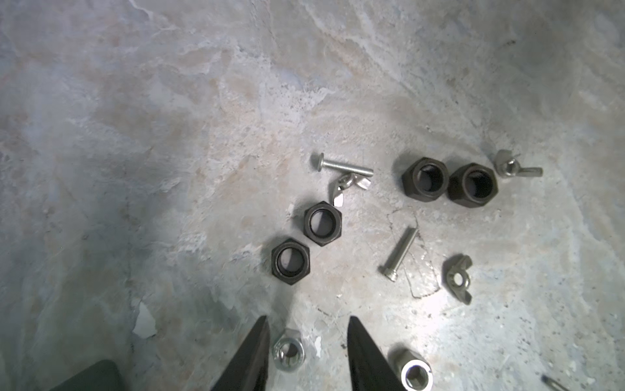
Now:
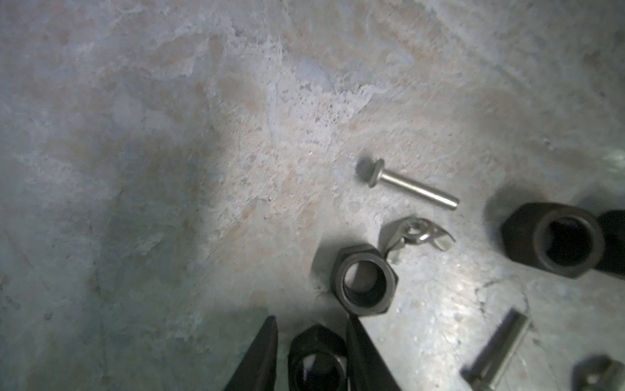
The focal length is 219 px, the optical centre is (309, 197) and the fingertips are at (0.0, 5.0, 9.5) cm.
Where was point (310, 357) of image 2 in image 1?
[285, 251]
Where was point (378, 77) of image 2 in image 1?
[330, 84]
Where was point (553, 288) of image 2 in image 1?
[432, 213]
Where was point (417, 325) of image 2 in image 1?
[351, 238]
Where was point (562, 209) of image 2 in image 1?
[428, 159]
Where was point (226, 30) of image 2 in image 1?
[233, 47]
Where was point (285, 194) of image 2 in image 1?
[268, 153]
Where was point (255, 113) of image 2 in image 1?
[250, 101]
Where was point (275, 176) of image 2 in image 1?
[262, 141]
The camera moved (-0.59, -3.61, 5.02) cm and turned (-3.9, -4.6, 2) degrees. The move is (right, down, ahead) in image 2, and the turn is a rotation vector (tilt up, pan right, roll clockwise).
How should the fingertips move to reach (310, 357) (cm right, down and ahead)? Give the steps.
Same point in image 1: (285, 251)
Lens distortion: small
Without the rotation = (285, 251) rotated by (3.9, 4.6, -2) degrees = (304, 236)
Shift in y = 236 - 357 = -121 px
Pixels from centre = 236 - 197 = 39 px
Depth = (focal length * move down - pixels from centre * move ahead) / shift = (219 * (-3.61) - 39 * 5.02) / (-121) = (-790.59 - 195.78) / (-121) = -986.37 / (-121) = 8.2 cm
Right of the camera ≈ 0.0 cm
Down from the camera ≈ 5.6 cm
From the fingertips = (right, down, depth) - fingertips = (0.0, 5.6, 8.2) - (0.0, 5.0, 9.5) = (0.0, 0.6, -1.3) cm
Between the fingers? yes
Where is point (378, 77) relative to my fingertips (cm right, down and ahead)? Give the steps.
Same point in image 1: (330, 84)
Lens distortion: small
Without the rotation = (330, 84) rotated by (3.9, 4.6, -2) degrees = (345, 62)
Shift in x = 345 - 378 = -33 px
Pixels from centre = 345 - 309 = 36 px
Depth = (focal length * move right - pixels from centre * move ahead) / shift = (219 * (-0.59) - 36 * 5.02) / (-33) = (-129.21 - 180.72) / (-33) = -309.93 / (-33) = 9.4 cm
Right of the camera ≈ 3.0 cm
Down from the camera ≈ -4.8 cm
From the fingertips = (right, down, depth) - fingertips = (3.0, -4.8, 9.4) - (0.0, 5.0, 9.5) = (3.0, -9.8, -0.1) cm
Between the fingers? no
